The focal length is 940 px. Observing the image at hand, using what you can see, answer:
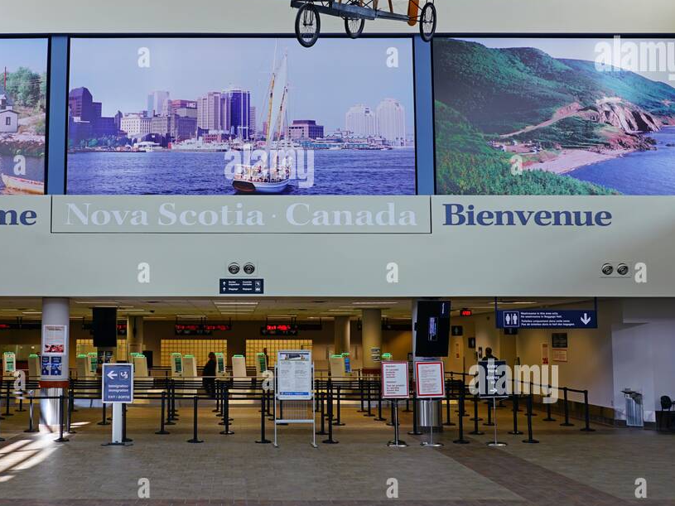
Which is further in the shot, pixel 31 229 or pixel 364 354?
pixel 364 354

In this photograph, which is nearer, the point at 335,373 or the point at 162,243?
the point at 162,243

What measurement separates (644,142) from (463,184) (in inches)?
149

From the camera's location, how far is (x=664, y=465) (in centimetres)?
1422

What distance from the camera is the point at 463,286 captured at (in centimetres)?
1880

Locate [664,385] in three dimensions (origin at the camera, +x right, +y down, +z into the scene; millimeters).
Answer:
(6564, 2650, 19662)

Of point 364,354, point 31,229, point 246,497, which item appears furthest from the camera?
point 364,354

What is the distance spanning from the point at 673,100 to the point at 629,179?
189 centimetres

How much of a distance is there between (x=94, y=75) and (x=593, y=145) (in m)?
10.2

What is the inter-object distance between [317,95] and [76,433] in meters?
8.13

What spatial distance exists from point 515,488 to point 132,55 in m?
11.7

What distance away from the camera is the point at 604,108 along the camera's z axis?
19.4 meters

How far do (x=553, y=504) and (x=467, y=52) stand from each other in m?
11.0

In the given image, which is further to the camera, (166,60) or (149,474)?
(166,60)

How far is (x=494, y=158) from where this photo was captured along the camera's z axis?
1919 cm

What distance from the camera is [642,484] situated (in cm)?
1165

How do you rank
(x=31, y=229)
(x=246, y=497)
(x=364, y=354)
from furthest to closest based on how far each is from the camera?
(x=364, y=354), (x=31, y=229), (x=246, y=497)

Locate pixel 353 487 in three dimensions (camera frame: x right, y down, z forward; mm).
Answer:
(182, 2861, 11724)

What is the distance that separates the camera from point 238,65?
18.9m

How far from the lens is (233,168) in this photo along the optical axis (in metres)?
18.6

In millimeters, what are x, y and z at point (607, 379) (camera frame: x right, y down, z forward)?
(5724, 2680, 20685)

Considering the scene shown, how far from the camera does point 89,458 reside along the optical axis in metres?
14.2

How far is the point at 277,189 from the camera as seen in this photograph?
18655mm
